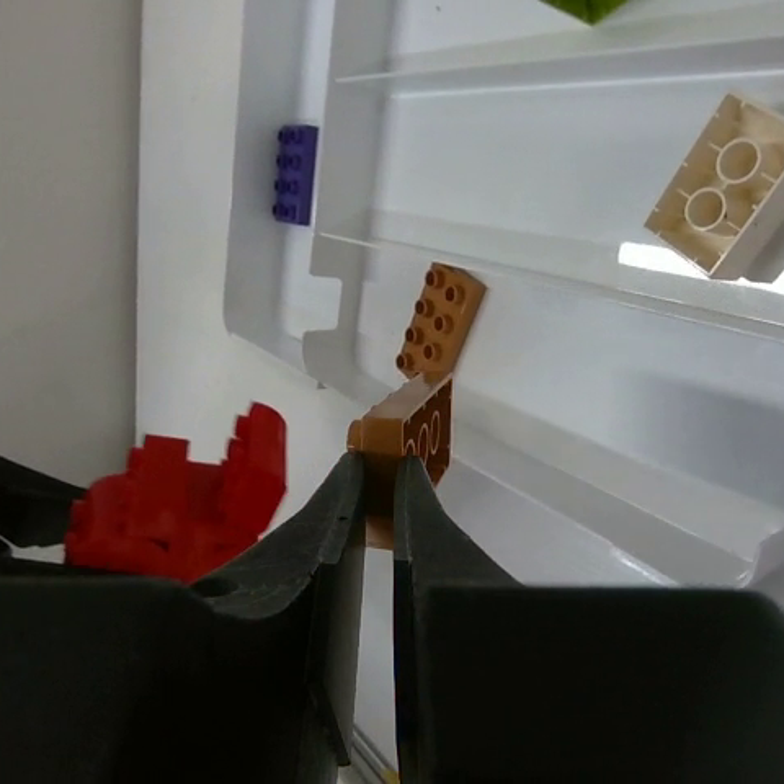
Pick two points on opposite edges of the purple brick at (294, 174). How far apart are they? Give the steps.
Real span ~ 6.4 cm
Edge pixels: (290, 225), (298, 124)
Apparent span = sqrt((298 - 290)**2 + (225 - 124)**2) = 101 px
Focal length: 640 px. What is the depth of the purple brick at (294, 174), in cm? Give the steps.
Depth = focal length * real span / apparent span = 640 * 6.4 / 101 = 40.6 cm
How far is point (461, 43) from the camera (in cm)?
30.5
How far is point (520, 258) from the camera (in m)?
0.286
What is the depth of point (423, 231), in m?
0.335
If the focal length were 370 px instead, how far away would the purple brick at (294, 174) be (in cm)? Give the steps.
Depth = focal length * real span / apparent span = 370 * 6.4 / 101 = 23.4 cm
